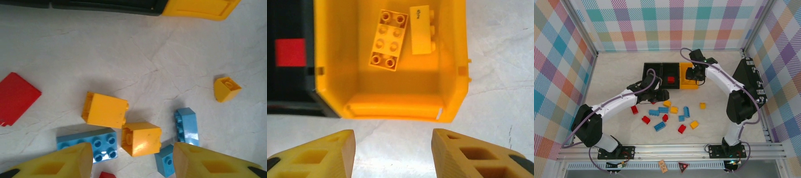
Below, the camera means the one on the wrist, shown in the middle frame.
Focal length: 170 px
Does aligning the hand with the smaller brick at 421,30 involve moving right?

yes

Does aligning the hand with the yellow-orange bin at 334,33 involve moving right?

no

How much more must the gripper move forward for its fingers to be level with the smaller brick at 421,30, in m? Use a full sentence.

The forward distance from the fingertips along the gripper's pointing direction to the smaller brick at 421,30 is 0.106m.

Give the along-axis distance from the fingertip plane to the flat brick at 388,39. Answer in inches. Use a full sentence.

Counting only the direction the gripper points, the flat brick at 388,39 is ahead of the jaw tips by 4.6in.

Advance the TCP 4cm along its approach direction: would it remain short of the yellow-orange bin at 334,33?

yes

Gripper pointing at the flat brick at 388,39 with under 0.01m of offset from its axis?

no

